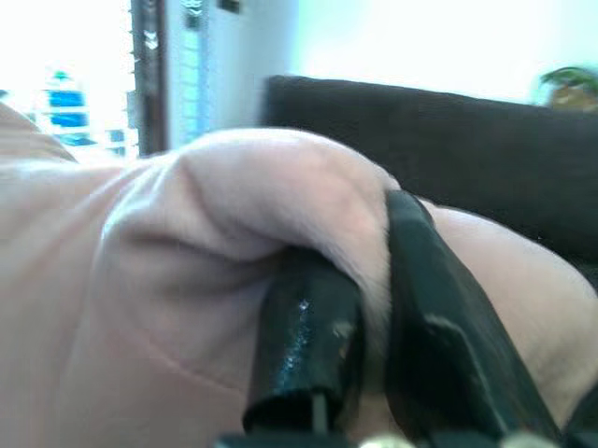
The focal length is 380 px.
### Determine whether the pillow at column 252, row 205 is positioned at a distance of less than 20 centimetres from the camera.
yes

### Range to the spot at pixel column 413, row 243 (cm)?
6.2 centimetres or so.

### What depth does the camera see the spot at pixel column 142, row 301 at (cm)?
The spot at pixel column 142, row 301 sits about 8.0 centimetres away.

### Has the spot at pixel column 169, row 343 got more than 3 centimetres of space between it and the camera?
yes

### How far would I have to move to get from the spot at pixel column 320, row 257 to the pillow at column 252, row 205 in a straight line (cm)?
1.5 centimetres or so.

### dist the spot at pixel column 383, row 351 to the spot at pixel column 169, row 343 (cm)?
Estimated: 4.6 centimetres.

